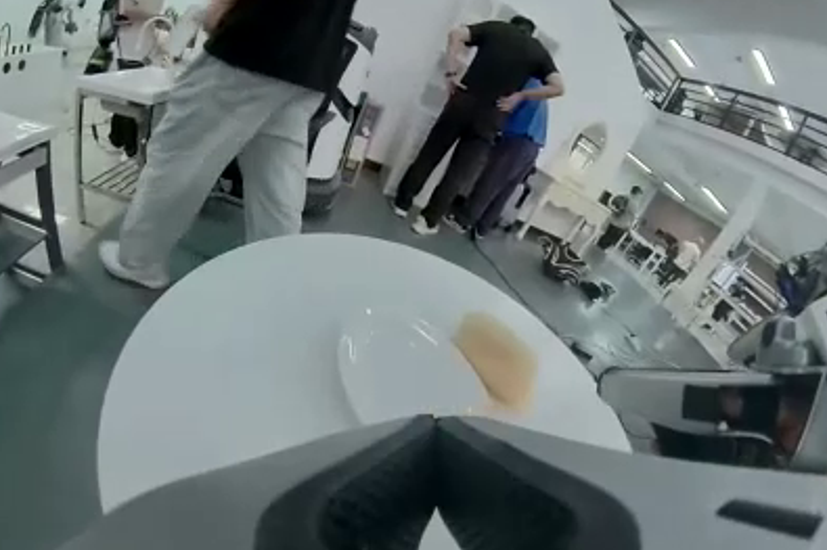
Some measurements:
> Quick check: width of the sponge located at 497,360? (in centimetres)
5.6 centimetres
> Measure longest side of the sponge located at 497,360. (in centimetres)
11.0 centimetres
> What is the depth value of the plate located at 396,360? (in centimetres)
29.2 centimetres
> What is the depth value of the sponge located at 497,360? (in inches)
11.7 inches
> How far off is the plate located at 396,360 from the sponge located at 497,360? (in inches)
3.8 inches
